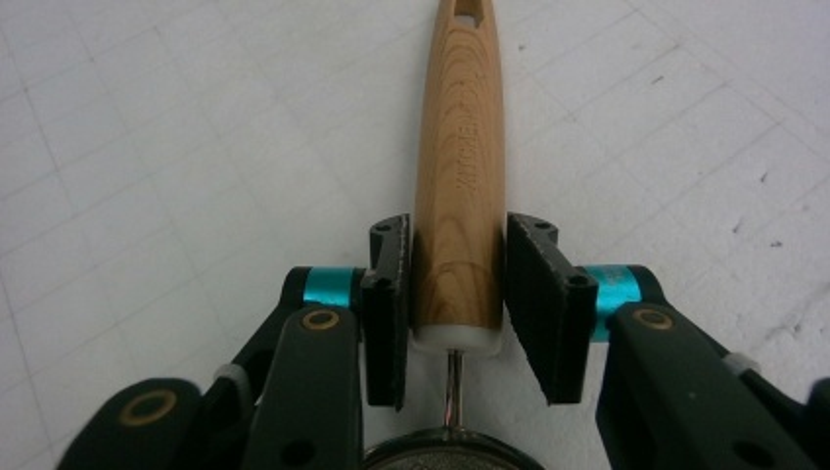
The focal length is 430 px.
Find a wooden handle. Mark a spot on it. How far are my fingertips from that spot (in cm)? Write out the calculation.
Where the fingertips would meet: pixel (448, 259), depth ≈ 11.2 cm
Wooden handle: pixel (459, 196), depth ≈ 9.3 cm
Forward = object depth − fingertip depth = 9.3 − 11.2 = -1.9 cm
Right of the fingertips ≈ 0.1 cm
Down from the fingertips ≈ -1.5 cm
Straight-line distance = √(forward² + right² + down²) = √((-1.9)² + 0.1² + (-1.5)²) = 2.4 cm
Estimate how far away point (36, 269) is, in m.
0.129
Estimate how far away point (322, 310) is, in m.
0.068
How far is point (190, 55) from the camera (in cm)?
15.5
